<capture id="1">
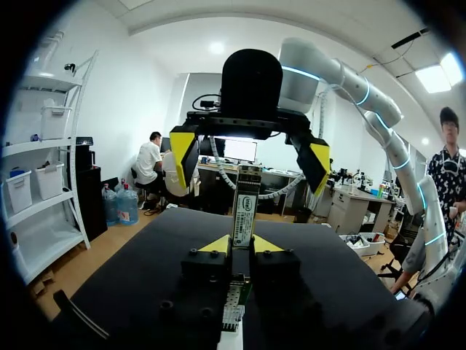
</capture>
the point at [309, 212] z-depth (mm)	2201
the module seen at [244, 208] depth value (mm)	97
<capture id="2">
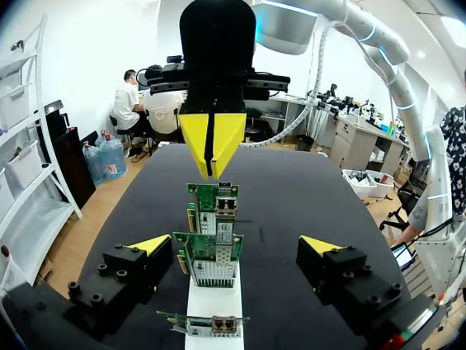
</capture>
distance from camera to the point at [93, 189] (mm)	1399
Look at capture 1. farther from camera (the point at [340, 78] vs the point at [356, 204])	point at [356, 204]
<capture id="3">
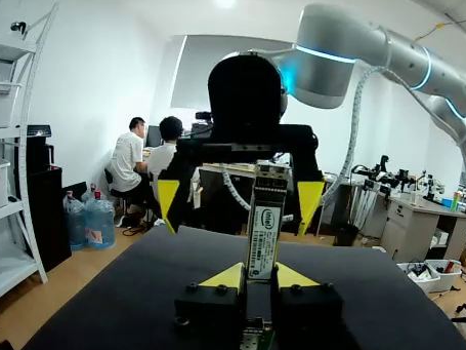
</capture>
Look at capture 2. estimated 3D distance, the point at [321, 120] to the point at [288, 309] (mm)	2601
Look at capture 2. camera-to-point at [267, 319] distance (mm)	189
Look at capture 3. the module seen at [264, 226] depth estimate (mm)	96
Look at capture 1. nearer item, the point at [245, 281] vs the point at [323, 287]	point at [245, 281]
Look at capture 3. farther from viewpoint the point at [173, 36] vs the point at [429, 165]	point at [173, 36]
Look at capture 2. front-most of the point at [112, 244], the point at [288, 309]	point at [288, 309]
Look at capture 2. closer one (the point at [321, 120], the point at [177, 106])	point at [177, 106]
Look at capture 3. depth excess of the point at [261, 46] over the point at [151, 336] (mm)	2456
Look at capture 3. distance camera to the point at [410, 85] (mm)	266
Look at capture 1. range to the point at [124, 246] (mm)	274
